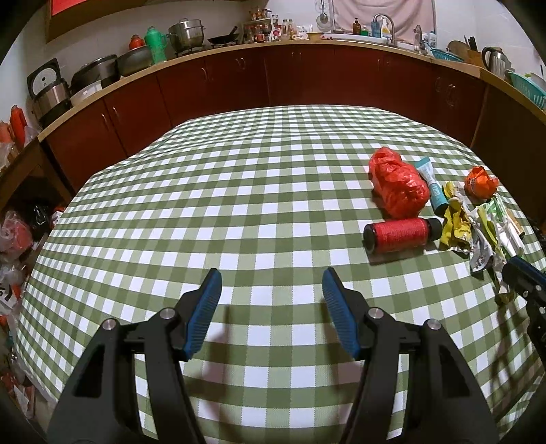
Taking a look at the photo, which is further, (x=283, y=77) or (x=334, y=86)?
(x=283, y=77)

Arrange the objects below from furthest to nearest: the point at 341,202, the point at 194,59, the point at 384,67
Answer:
the point at 384,67
the point at 194,59
the point at 341,202

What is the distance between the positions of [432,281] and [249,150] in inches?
10.28

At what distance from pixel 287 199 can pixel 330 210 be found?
4.2 centimetres

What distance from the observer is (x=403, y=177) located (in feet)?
0.483

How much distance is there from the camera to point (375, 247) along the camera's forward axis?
137 mm

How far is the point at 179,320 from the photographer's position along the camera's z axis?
7.2 centimetres

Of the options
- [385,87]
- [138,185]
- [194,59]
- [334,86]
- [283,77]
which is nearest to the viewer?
[138,185]

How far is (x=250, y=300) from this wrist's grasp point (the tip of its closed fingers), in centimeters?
2.7

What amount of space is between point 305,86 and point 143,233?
185.5cm

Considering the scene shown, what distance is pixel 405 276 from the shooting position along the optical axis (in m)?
0.133

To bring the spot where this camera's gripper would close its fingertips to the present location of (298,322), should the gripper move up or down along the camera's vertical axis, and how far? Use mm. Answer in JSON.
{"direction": "down", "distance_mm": 31}

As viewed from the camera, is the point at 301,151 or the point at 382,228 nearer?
the point at 382,228

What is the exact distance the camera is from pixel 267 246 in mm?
168

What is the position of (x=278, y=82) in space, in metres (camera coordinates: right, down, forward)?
(0.054, -1.263, 1.627)

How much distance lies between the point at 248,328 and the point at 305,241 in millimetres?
80

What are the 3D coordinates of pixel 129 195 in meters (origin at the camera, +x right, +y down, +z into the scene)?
(-0.202, -0.036, 0.245)

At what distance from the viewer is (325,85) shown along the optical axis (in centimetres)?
146.6

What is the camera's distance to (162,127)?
1.012 meters

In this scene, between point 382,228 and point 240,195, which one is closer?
point 382,228

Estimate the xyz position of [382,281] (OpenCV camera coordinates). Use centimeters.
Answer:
(7.9, 4.4, 13.4)

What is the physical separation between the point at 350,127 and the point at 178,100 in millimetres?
1139

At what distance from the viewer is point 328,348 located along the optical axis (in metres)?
0.110

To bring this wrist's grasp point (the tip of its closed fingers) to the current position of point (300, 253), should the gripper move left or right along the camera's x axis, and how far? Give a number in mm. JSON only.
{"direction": "right", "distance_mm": 21}

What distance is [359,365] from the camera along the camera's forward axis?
99mm

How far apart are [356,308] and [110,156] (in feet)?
3.855

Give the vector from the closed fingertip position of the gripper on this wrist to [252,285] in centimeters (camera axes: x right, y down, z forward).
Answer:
(-1.5, 1.1, 1.6)
